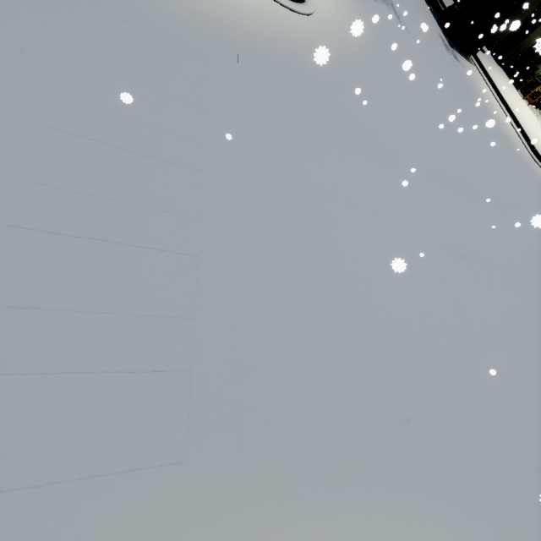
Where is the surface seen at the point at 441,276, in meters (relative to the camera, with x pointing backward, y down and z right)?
(-5.97, 0.14, 3.78)

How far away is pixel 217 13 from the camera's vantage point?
6078 millimetres

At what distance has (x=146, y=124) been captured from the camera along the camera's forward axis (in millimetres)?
3959

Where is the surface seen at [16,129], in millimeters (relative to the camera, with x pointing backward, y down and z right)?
(-3098, -1612, -2909)

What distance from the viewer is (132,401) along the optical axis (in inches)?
102

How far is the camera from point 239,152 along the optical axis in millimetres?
4625

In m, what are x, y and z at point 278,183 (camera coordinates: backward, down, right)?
(-4.76, -1.52, 0.14)

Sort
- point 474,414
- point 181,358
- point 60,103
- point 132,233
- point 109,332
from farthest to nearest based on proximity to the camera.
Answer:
point 474,414
point 60,103
point 132,233
point 181,358
point 109,332

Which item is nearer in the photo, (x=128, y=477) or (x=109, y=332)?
(x=128, y=477)

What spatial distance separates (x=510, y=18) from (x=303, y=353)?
24.4 m

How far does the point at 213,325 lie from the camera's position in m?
3.23

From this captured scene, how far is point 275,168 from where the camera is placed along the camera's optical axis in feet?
16.0

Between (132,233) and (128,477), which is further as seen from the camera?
(132,233)

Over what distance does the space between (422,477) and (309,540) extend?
6.25ft

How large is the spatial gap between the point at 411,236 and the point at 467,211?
347 centimetres

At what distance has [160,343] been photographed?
114 inches

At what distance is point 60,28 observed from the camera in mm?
3943

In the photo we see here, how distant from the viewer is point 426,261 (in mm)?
5930

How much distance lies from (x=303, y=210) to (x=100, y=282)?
10.7 feet

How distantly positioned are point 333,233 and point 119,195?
3.39m

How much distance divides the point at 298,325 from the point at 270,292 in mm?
612

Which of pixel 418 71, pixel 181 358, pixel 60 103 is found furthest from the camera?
pixel 418 71

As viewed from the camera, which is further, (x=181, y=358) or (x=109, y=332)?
(x=181, y=358)
